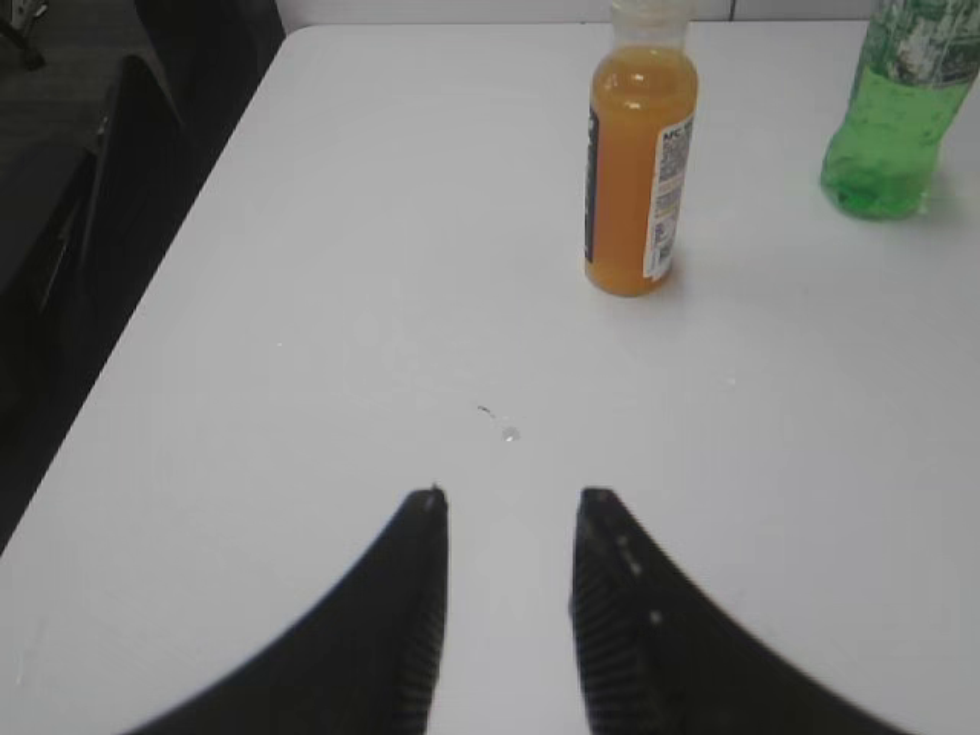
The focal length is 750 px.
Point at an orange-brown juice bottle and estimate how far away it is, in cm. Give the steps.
Location: (642, 161)
Edges: (588, 144), (687, 150)
Size in the image = sqrt((687 - 588)^2 + (150 - 144)^2) = 99 px
Actual size ≈ 4.8 cm
Depth = focal length * actual size / size in the image = 750 * 4.8 / 99 = 36.4 cm
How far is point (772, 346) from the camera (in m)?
0.420
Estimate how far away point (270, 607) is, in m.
0.351
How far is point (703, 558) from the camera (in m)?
0.349
